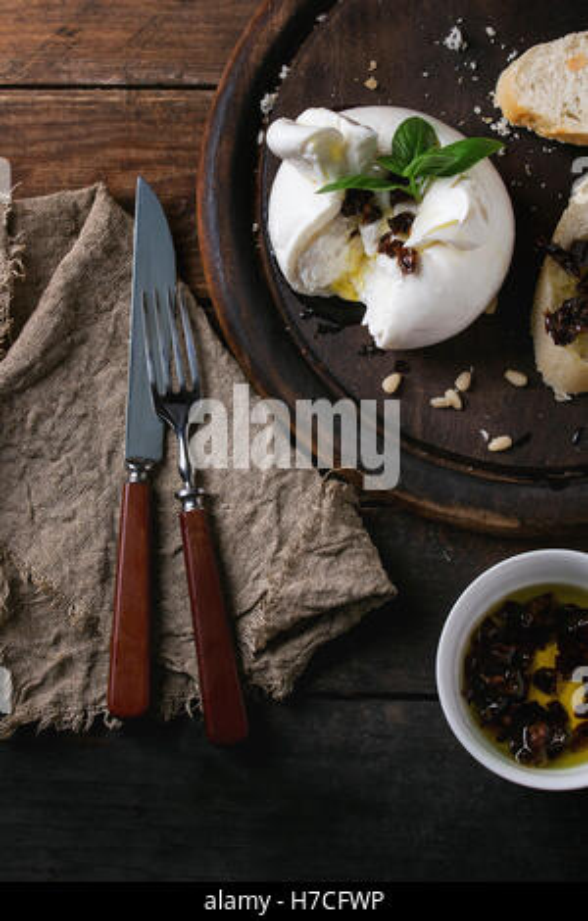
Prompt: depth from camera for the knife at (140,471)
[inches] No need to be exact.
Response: 22 inches

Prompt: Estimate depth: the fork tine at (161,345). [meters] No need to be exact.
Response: 0.57 meters

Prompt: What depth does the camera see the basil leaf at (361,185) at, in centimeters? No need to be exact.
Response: 53 centimeters

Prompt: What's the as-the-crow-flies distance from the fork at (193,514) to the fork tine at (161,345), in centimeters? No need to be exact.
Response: 7 centimeters

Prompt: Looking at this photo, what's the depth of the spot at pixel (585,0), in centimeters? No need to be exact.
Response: 57 centimeters

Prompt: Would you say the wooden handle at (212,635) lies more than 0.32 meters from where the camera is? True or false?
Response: True

